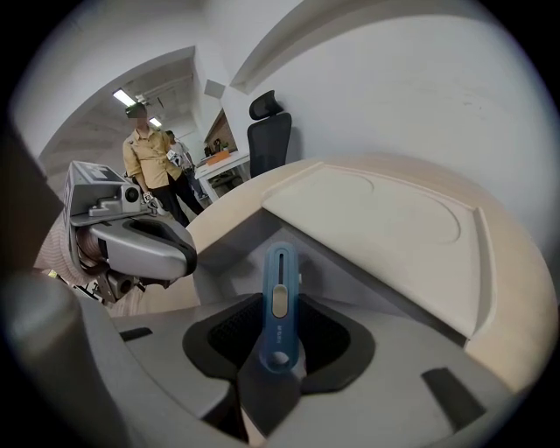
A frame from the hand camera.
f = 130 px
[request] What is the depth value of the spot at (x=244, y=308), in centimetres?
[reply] 7.9
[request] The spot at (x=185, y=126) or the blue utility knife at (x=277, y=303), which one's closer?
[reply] blue utility knife at (x=277, y=303)
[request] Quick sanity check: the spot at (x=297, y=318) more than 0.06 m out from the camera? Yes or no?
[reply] Yes
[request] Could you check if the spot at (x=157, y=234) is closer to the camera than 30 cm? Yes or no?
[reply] Yes
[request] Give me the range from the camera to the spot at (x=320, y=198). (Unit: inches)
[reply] 5.9
